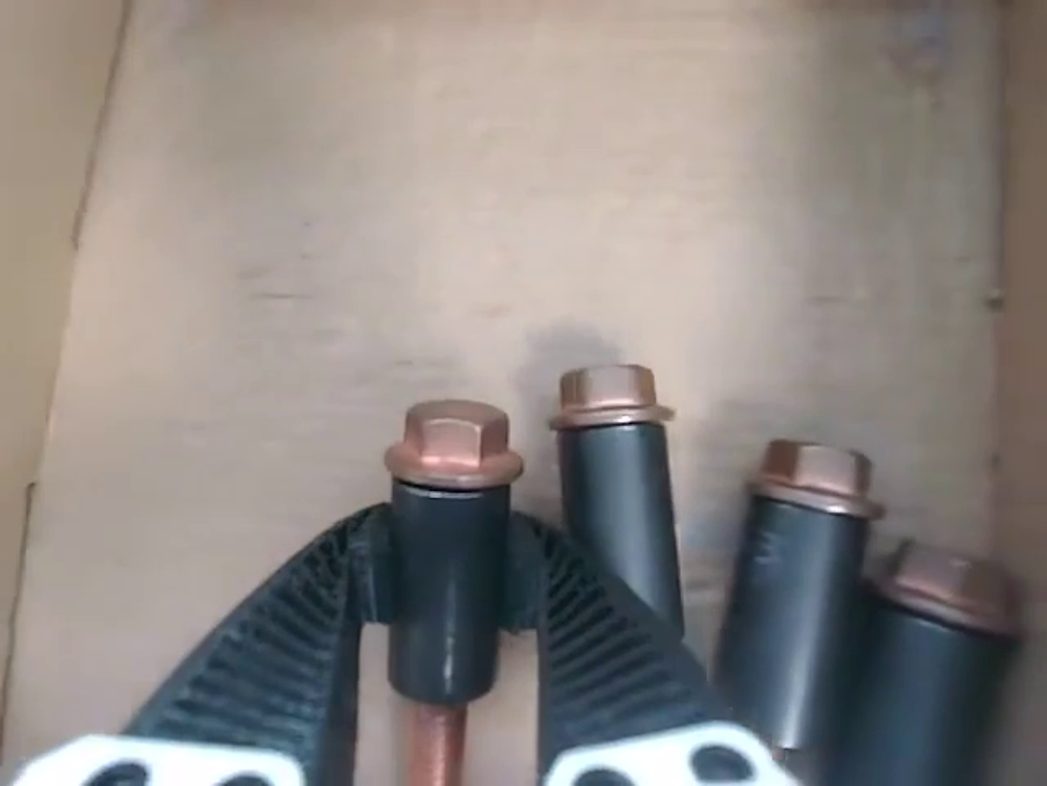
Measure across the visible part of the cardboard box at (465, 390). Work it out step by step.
True size ≈ 19.6 cm
Edges: (56, 390), (992, 390)
Apparent size = 992 - 56 = 936 px
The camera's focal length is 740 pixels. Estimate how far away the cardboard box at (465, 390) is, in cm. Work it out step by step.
Distance from the camera = focal length × true size / apparent size = 740 × 19.6 / 936 = 15.5 cm
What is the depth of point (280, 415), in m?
0.160
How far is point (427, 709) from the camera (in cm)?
11.8
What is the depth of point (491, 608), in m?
0.116
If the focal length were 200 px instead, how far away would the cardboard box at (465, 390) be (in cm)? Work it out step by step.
Distance from the camera = focal length × true size / apparent size = 200 × 19.6 / 936 = 4.2 cm
